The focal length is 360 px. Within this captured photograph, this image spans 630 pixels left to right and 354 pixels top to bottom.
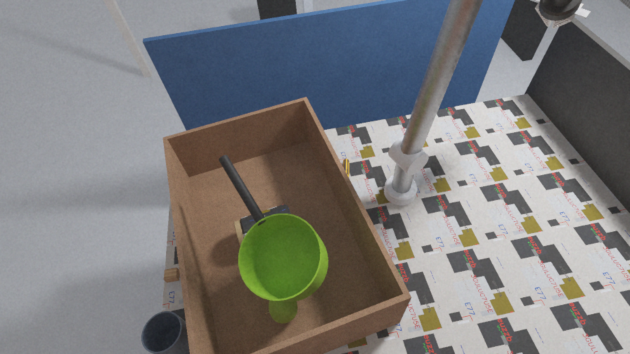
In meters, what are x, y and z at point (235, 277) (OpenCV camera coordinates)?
(-0.194, 0.244, 0.871)

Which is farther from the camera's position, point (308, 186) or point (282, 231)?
point (308, 186)

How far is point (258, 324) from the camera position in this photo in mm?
800

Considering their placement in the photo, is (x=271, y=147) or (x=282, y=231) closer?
(x=282, y=231)

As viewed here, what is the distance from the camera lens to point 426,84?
70.2 cm

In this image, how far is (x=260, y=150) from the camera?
1.085 metres

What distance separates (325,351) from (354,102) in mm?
961

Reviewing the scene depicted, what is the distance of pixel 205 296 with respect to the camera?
0.807 meters

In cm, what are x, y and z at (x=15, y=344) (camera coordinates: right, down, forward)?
(-123.3, 69.0, 147.0)

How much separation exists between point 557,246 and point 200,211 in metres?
0.919

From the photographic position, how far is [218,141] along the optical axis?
3.283ft

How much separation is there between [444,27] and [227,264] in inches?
27.80

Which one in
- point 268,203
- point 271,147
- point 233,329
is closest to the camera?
point 233,329

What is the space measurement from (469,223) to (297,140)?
21.28 inches

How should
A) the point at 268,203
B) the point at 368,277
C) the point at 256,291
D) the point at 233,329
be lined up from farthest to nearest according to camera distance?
1. the point at 268,203
2. the point at 368,277
3. the point at 233,329
4. the point at 256,291

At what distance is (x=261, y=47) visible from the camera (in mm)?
1166

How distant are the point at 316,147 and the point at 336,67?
0.401 m

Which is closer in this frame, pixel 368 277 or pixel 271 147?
pixel 368 277

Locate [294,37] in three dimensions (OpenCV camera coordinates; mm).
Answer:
(-67, -453, 1161)

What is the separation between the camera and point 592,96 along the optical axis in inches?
37.65

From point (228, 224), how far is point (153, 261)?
90.7 cm

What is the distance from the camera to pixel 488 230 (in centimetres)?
90.8

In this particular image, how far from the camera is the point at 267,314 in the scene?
0.812 meters
